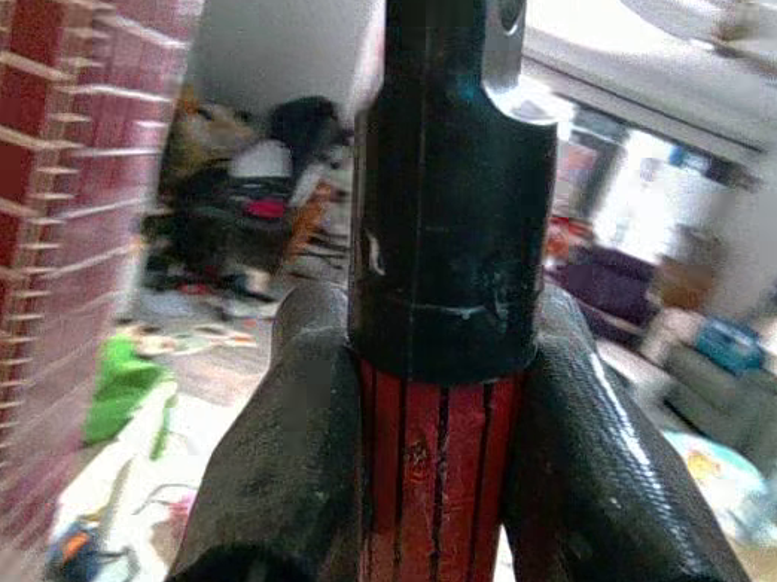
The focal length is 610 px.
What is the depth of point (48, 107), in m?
0.36
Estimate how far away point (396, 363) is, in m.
0.07
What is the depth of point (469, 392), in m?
0.07
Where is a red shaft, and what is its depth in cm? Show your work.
Location: (435, 441)
Endpoints: (372, 503), (500, 504)
Apparent span = √((500 - 372)² + (504 - 503)²) = 128 px
Physical span ≈ 1.6 cm
Depth = focal length × physical span / apparent span = 610 × 1.6 / 128 = 7.6 cm
